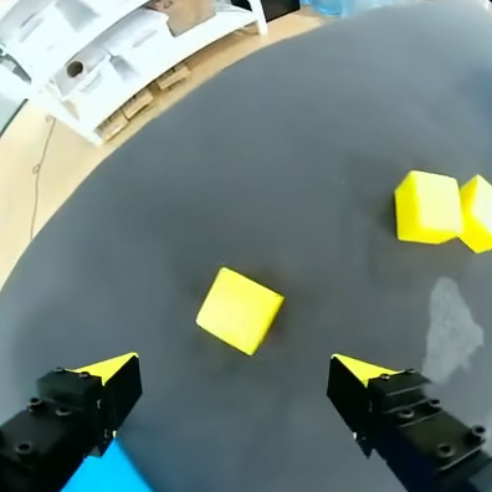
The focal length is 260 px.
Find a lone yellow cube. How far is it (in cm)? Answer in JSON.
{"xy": [240, 311], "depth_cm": 11.7}
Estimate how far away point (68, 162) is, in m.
1.191
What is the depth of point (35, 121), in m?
1.417
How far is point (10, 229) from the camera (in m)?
1.270
